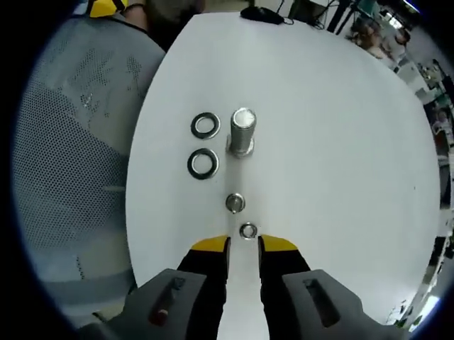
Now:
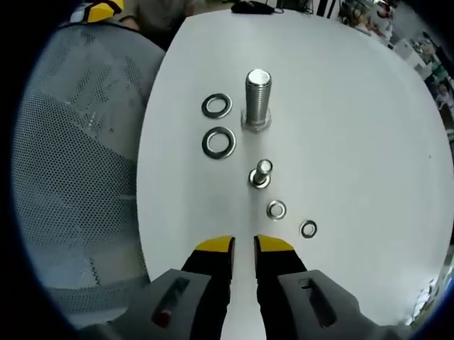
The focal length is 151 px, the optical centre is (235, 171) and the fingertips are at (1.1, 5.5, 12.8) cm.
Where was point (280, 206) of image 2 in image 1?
[252, 228]
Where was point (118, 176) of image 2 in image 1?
[109, 169]
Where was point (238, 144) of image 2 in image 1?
[221, 167]
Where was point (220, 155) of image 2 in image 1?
[203, 176]
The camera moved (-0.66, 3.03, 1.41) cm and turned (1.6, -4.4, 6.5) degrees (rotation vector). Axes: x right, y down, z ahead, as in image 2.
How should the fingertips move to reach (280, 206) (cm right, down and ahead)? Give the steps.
In image 1: (252, 228)
Lens distortion: small
With the camera's turn undone = (252, 228) rotated by (-1.6, 4.4, -6.5) degrees = (271, 231)
Shift in y = 231 - 206 = 25 px
Pixels from centre = 231 - 171 = 60 px
Depth = (focal length * move down - pixels from centre * move ahead) / shift = (151 * 3.03 - 60 * 1.41) / 25 = (457.53 - 84.6) / 25 = 372.93 / 25 = 14.9 cm
Right of the camera ~ 4.7 cm
Down from the camera ~ 3.7 cm
Offset = (right, down, depth) - fingertips = (4.7, 3.7, 14.9) - (1.1, 5.5, 12.8) = (3.6, -1.8, 2.1) cm
Would the fingertips close on that exact spot? no
